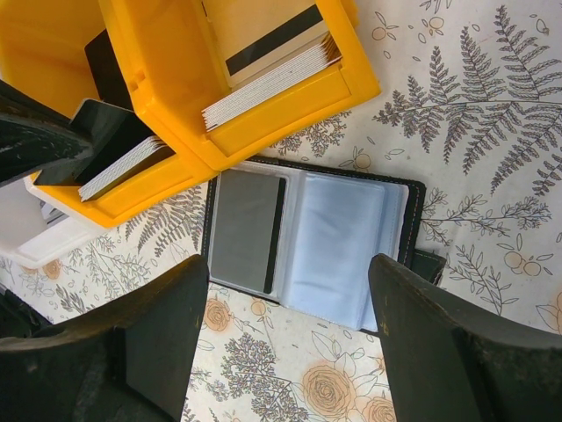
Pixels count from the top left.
Tell me if the card holder near (347,215) is wider than 6.4 centimeters.
Yes.
How far from the camera would you say the yellow bin is?
30.4 centimeters.
